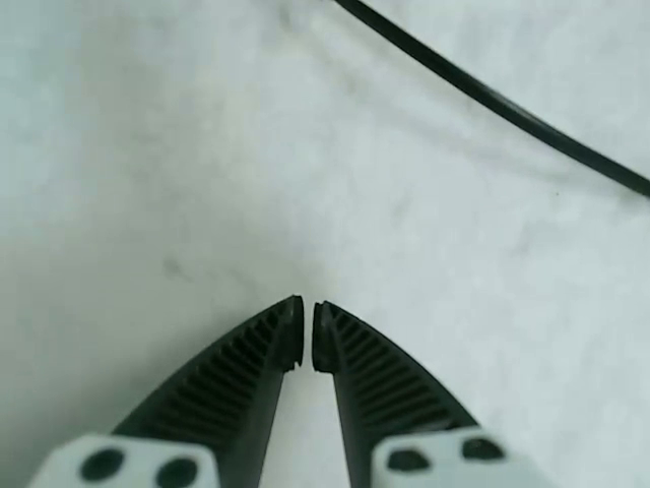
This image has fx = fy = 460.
Query: what is distance of pixel (x=246, y=347) to the camera
Answer in centimeters.
Result: 10.7 centimeters
Query: depth from camera for pixel (x=538, y=377)
Answer in centimeters.
Result: 13.8 centimeters
Query: Given 20 centimeters, is pixel (x=62, y=275) nearer the camera than that?
Result: Yes
Query: Taking depth into account, what's the distance between pixel (x=301, y=252) and pixel (x=44, y=175)? Answer in centimeters.
Result: 7.7 centimeters
Query: what is distance of pixel (x=44, y=175) to the camera
Answer in centimeters.
Result: 13.2 centimeters
Query: In three-dimensional space, how far apart are pixel (x=538, y=377) and pixel (x=62, y=275)? Answer in centimeters.
Result: 14.3 centimeters
Query: Camera distance of pixel (x=301, y=252)? Answer in centimeters.
Result: 13.7 centimeters
